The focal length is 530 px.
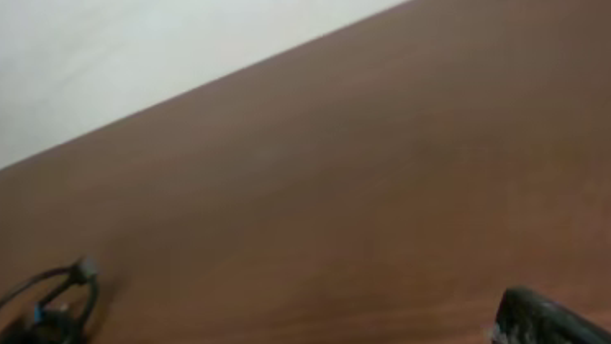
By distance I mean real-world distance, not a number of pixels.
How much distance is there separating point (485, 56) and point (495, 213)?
17.4 cm

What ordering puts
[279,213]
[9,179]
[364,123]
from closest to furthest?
[279,213] < [364,123] < [9,179]

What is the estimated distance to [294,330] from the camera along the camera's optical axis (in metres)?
0.320

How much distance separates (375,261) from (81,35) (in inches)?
19.36

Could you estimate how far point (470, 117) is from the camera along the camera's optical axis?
0.395 metres

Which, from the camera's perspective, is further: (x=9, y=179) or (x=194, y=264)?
(x=9, y=179)

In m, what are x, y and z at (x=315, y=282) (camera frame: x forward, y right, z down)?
(0.341, 0.005, 0.068)

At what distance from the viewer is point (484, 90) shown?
0.411 m

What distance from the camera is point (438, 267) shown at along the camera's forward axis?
1.023 ft

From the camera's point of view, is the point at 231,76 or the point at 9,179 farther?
the point at 9,179

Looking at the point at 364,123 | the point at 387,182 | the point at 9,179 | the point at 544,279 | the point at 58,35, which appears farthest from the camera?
the point at 9,179

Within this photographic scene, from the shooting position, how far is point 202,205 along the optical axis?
46.0 cm

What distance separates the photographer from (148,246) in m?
0.447

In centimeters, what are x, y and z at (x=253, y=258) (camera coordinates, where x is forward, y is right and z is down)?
(38.1, -3.8, 6.0)

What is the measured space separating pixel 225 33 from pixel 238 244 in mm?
316

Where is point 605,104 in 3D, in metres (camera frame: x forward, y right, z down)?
(0.350, 0.184, -0.043)

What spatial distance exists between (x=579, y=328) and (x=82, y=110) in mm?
713

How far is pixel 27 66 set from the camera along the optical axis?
65.8 cm

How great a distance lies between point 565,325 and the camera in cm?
8.4

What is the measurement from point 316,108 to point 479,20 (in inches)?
6.52

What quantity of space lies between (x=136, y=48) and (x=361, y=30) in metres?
0.277

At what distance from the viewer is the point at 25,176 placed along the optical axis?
2.309ft
